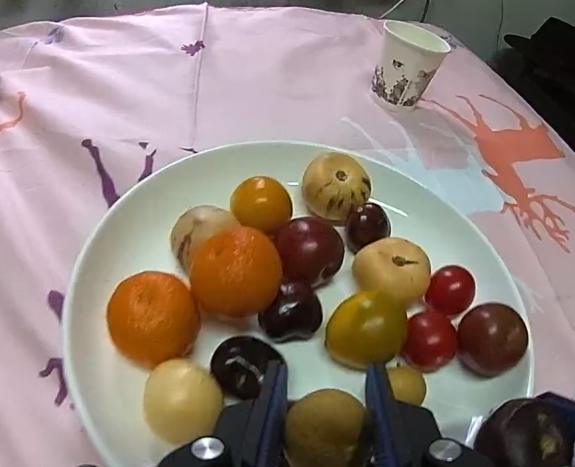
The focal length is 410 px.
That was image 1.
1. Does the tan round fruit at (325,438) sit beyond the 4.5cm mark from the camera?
Yes
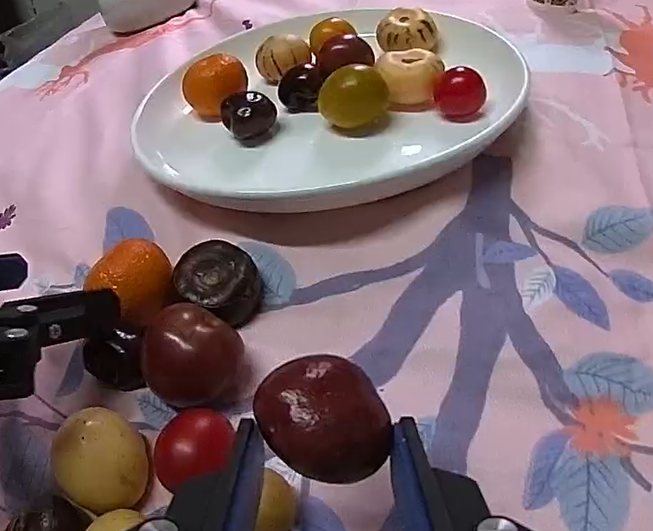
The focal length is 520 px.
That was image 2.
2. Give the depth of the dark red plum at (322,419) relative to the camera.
10.8cm
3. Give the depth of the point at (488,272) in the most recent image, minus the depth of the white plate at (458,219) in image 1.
-4.3cm
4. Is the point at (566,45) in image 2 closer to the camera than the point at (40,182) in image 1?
No
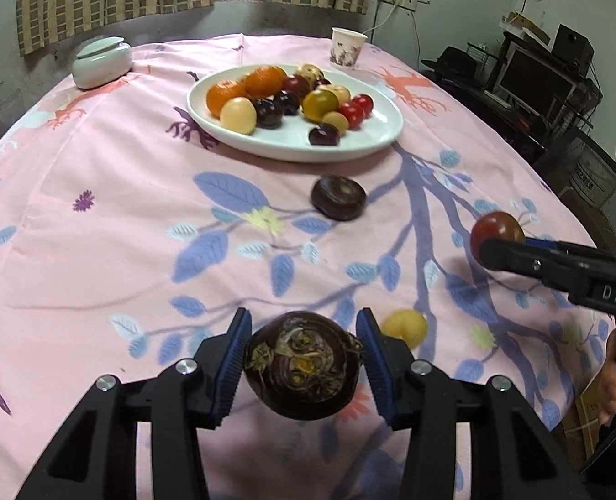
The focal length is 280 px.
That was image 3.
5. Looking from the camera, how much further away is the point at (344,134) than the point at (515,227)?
15.3cm
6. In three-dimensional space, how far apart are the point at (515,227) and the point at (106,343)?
26.4cm
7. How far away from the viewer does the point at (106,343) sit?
13.0cm
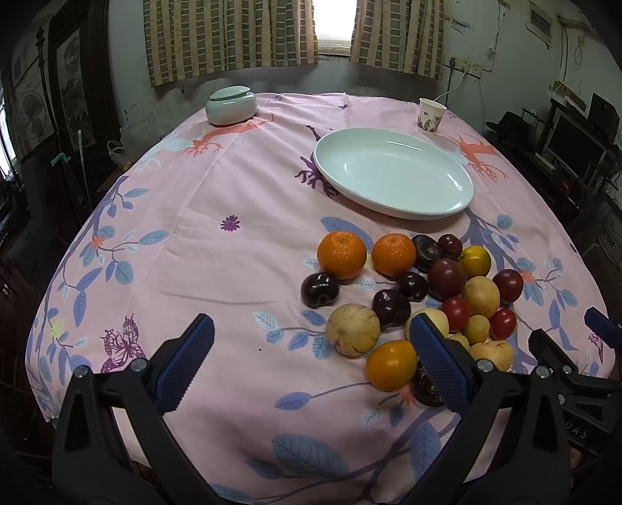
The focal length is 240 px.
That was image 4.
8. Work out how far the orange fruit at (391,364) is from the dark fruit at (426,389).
3.8cm
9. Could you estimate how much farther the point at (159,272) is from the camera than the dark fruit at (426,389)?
8.9cm
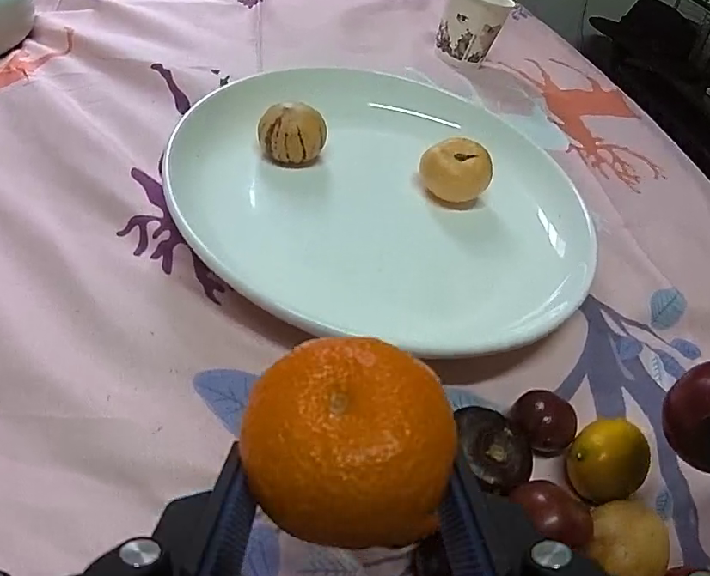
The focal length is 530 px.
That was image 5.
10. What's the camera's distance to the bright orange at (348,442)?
9.3cm
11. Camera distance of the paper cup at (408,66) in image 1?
36.5cm
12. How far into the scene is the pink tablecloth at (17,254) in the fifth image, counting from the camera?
24.4cm
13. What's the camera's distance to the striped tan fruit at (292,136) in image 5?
30.6cm
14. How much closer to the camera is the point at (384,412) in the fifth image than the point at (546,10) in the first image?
92.5cm
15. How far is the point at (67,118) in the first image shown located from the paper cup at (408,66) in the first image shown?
32.6cm
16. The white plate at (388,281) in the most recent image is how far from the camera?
27.6cm
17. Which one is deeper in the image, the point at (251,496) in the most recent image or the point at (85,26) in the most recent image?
The point at (85,26) in the most recent image
